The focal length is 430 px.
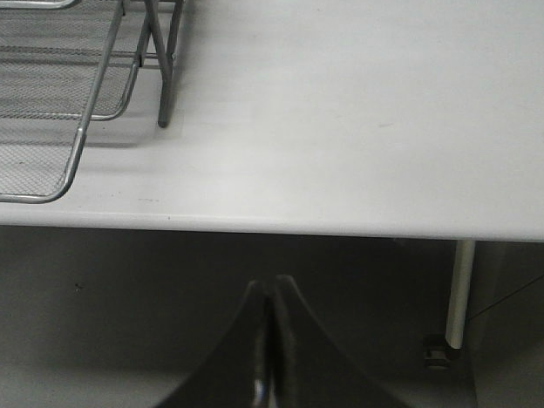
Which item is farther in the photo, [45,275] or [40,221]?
[45,275]

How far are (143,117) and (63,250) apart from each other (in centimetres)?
85.9

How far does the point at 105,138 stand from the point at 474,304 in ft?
2.556

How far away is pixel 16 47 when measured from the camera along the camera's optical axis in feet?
1.701

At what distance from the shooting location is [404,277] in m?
1.152

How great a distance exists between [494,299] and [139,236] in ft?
2.697

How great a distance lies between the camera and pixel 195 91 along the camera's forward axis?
19.67 inches

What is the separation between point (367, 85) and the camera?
0.505m

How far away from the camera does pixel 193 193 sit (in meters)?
0.436

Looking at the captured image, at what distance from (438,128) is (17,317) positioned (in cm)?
115.2

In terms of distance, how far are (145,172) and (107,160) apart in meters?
0.044

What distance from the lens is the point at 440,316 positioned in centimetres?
110.8

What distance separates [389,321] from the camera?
110.8cm

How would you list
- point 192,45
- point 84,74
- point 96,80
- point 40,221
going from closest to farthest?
point 96,80
point 40,221
point 84,74
point 192,45

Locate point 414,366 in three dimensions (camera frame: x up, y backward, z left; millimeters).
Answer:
(-393, -1059, -344)

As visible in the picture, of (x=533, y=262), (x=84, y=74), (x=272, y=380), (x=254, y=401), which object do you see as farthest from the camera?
(x=533, y=262)

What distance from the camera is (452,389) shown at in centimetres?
103.0

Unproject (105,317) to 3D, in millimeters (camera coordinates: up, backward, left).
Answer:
(-299, -1140, 438)

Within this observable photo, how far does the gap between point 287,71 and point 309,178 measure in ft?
0.497

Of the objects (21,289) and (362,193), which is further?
(21,289)

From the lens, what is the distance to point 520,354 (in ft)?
2.465

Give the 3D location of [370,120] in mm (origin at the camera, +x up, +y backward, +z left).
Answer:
(93, -481, -111)

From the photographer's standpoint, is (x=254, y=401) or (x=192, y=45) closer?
(x=254, y=401)
